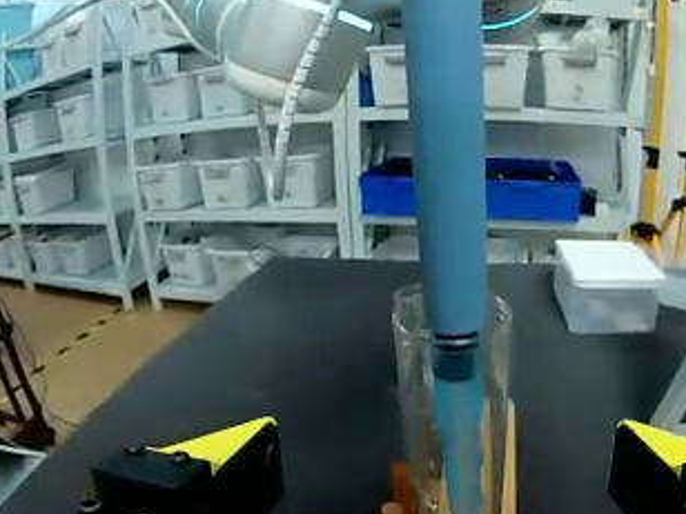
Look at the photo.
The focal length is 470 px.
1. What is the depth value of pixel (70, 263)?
Approx. 2.71m
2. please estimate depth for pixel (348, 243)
Approx. 1.96m
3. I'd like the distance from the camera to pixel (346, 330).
Approx. 0.51m
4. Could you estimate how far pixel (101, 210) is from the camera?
Approx. 2.44m
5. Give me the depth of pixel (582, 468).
Approx. 0.27m
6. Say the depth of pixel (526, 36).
Approx. 1.80m
